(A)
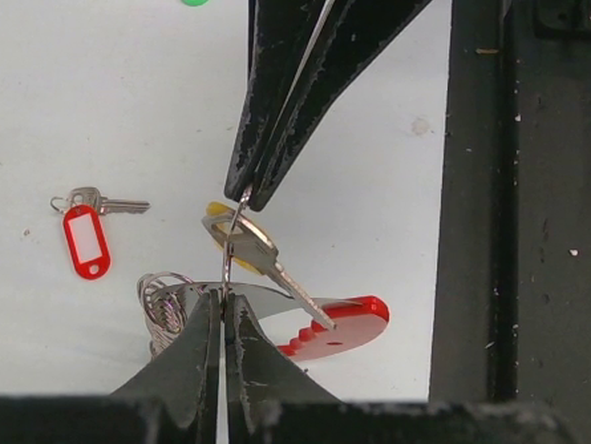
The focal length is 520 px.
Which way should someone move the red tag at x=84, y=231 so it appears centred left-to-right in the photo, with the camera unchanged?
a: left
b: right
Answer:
b
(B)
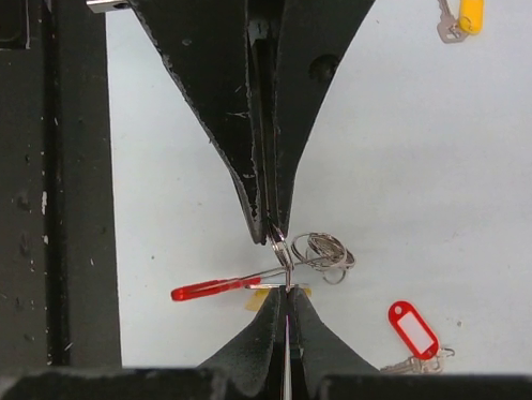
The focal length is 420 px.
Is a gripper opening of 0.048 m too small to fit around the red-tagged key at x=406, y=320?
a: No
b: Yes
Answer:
a
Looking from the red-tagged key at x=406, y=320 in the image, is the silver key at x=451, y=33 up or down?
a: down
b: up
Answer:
b
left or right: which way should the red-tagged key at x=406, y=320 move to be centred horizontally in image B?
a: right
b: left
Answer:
b
